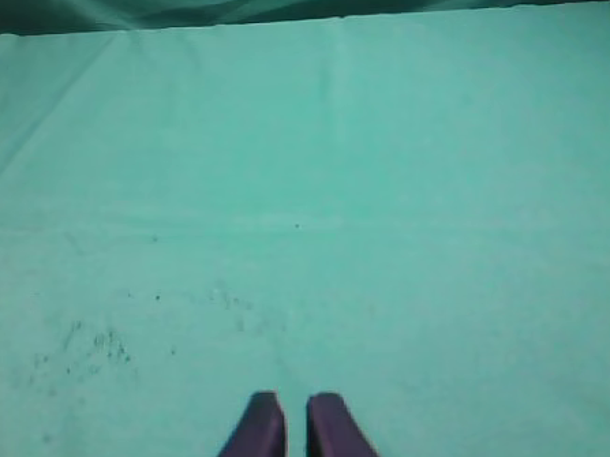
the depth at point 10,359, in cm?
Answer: 31.9
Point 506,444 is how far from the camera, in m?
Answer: 0.256
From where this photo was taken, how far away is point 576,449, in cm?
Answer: 25.1
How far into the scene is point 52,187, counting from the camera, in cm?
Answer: 44.8
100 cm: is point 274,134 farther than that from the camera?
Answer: no
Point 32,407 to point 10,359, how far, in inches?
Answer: 1.4
